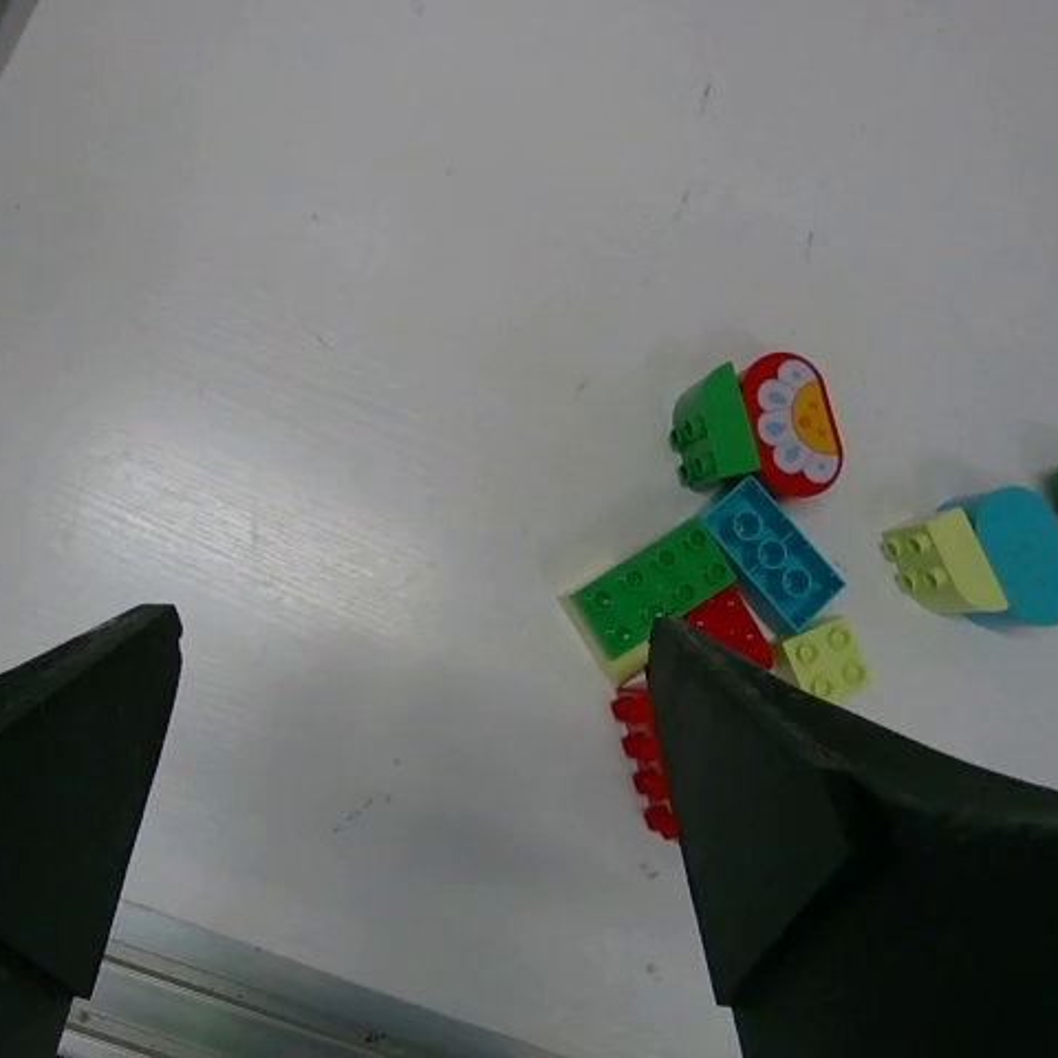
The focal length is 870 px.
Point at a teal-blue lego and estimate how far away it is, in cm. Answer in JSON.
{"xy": [792, 583], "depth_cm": 37.6}
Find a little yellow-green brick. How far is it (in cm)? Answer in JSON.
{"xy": [944, 571], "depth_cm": 36.7}
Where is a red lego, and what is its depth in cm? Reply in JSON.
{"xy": [783, 386], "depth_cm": 36.6}
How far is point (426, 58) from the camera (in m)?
0.40
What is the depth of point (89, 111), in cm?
38.0
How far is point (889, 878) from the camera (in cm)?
6.9
